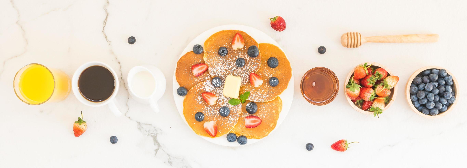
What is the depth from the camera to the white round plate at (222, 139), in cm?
100.7
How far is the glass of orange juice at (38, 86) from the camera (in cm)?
97.2
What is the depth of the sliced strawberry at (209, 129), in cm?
99.4
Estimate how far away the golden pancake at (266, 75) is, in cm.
99.8
